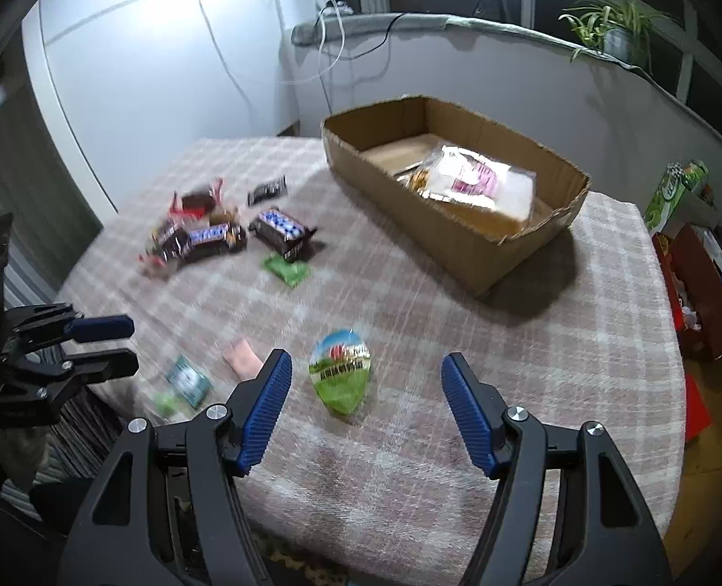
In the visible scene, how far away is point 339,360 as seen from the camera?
167 millimetres

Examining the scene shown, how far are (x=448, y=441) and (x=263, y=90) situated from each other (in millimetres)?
838

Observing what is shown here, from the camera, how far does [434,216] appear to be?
185 millimetres

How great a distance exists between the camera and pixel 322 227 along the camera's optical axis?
269 mm

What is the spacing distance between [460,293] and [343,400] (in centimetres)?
11.6

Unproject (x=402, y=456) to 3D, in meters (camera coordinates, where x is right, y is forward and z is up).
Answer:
(0.024, 0.147, -0.096)

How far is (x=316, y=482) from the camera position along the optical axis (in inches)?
5.57

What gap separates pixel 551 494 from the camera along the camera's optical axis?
11.4 cm

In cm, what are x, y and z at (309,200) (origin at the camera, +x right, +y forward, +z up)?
(-5.6, 29.7, 10.0)

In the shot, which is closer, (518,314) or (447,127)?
(518,314)

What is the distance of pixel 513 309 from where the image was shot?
195 millimetres

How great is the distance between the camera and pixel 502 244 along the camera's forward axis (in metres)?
0.15

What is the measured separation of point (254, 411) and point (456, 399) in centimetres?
6.9

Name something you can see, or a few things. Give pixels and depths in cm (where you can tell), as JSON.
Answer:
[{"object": "cardboard box", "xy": [483, 248], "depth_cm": 16.3}, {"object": "small green packet", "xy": [288, 270], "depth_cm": 23.3}, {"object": "green carton", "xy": [670, 193]}, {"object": "clear snack bag", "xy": [474, 179]}, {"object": "potted plant", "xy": [609, 24]}]

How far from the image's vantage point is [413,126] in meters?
0.35

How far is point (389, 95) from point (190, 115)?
0.50 metres

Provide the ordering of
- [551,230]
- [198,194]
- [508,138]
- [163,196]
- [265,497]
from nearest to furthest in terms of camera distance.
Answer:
[265,497] → [551,230] → [508,138] → [198,194] → [163,196]
